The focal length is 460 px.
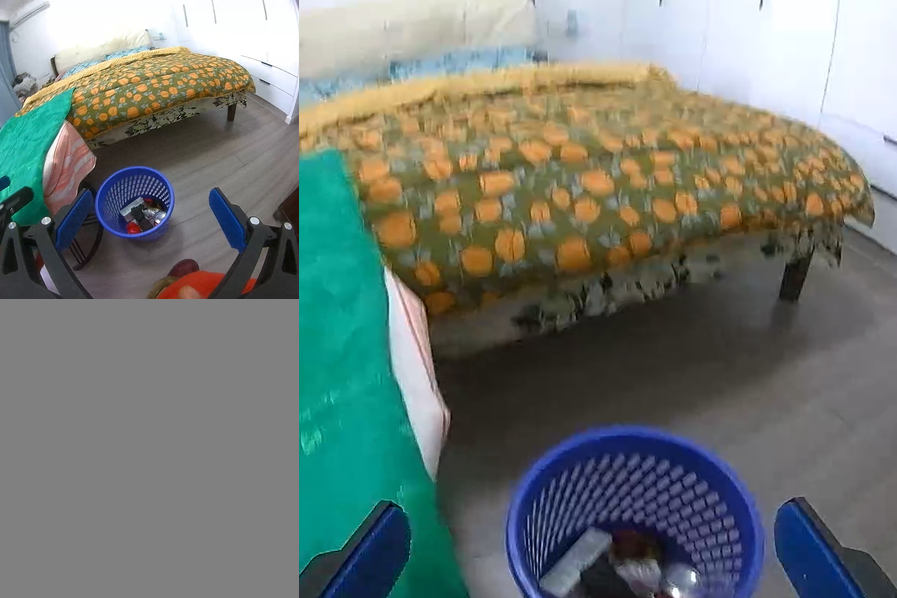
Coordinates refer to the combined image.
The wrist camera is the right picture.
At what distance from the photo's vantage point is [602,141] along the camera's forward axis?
73.8 cm

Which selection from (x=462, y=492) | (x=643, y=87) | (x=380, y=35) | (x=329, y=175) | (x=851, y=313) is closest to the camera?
(x=329, y=175)

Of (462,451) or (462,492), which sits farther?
(462,451)

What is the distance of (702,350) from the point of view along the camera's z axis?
103.9 cm

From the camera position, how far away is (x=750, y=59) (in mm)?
1893

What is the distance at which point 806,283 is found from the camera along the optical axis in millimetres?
1370

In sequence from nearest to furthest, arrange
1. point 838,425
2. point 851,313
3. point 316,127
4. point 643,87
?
point 838,425 → point 316,127 → point 851,313 → point 643,87

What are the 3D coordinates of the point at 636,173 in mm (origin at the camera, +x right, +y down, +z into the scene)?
(61, -204, 712)

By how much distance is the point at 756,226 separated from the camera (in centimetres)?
80.1

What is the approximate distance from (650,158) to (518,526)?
1.969 ft

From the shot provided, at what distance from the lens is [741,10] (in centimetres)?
182.8

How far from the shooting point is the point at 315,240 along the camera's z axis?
0.40 meters

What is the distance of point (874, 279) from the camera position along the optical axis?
148.0 cm

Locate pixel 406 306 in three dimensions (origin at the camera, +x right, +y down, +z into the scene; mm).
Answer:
(-139, 2, 310)

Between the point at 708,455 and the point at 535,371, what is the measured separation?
1.764 ft

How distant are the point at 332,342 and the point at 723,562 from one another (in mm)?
456

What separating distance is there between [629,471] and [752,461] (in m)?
0.36

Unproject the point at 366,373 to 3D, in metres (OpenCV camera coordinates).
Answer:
(-0.130, 0.037, 0.228)

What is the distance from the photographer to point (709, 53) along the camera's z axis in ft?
6.88

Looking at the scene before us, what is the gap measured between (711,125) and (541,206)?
0.53m

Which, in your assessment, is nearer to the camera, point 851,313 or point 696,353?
point 696,353

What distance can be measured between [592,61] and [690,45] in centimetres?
70.9

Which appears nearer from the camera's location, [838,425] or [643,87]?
[838,425]
